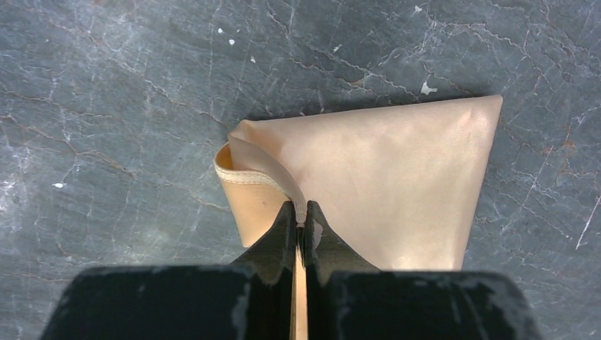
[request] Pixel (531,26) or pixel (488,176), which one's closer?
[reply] Pixel (531,26).
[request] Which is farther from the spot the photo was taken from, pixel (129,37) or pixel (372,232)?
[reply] Pixel (372,232).
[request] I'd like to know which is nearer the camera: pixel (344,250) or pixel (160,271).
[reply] Pixel (160,271).
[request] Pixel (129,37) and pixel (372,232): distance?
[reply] 0.197 m.
